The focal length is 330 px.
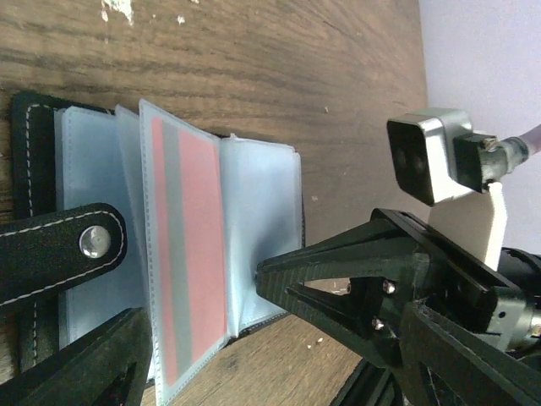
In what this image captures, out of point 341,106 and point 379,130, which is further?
point 379,130

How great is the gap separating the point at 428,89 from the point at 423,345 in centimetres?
69.0

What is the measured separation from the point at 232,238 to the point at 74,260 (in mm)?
75

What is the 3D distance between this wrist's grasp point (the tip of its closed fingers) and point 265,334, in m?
0.105

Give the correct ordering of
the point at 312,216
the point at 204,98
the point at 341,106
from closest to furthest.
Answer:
the point at 204,98
the point at 312,216
the point at 341,106

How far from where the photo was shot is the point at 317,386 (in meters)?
0.237

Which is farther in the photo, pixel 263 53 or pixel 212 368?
pixel 263 53

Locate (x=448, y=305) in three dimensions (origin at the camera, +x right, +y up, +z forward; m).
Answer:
(0.084, -0.048, 0.158)

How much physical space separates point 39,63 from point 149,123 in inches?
1.65

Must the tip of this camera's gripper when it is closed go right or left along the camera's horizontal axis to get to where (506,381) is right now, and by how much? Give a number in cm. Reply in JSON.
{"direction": "right", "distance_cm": 3.8}

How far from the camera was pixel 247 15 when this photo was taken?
0.193m

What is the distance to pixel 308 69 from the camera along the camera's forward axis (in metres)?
0.249

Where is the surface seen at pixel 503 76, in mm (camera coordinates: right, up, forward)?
(411, 232, 587)

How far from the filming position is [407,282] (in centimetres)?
15.4

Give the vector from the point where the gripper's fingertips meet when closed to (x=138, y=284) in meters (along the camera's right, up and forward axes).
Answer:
(-0.051, 0.006, 0.026)

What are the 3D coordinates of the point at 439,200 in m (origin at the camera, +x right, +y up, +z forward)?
(0.077, 0.002, 0.153)

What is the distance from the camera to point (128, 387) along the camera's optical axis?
0.081 m

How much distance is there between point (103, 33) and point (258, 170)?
88 millimetres

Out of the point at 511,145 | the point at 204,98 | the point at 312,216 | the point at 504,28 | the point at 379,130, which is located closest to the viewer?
the point at 511,145

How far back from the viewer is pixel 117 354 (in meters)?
0.076

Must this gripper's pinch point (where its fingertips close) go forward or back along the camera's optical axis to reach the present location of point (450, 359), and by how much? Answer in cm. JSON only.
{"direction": "back", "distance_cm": 2.7}

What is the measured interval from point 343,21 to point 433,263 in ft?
0.843

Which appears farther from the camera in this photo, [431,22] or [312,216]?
[431,22]

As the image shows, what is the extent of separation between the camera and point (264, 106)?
203 millimetres

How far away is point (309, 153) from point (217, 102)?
94 millimetres

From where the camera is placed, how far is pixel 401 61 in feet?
1.548

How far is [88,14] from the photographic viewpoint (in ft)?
0.390
